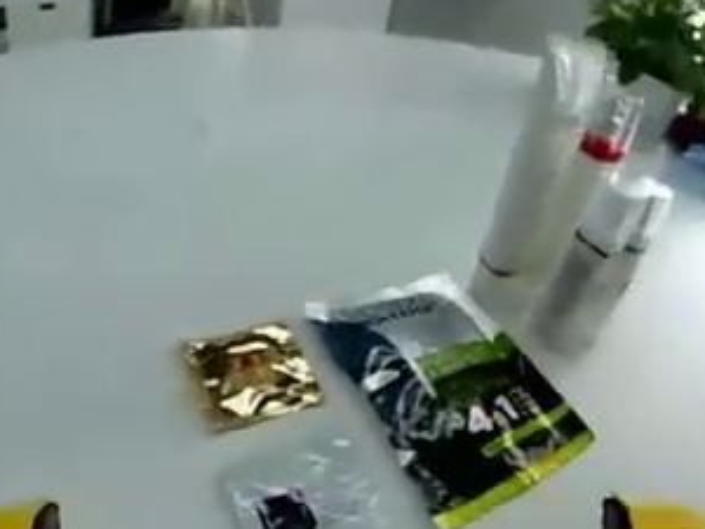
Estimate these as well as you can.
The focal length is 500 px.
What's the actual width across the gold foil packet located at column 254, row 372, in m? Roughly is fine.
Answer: I'd estimate 0.06 m.
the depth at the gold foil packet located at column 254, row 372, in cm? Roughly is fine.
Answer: It's 27 cm away.
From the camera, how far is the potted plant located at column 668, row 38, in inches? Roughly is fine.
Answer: The depth is 27 in.
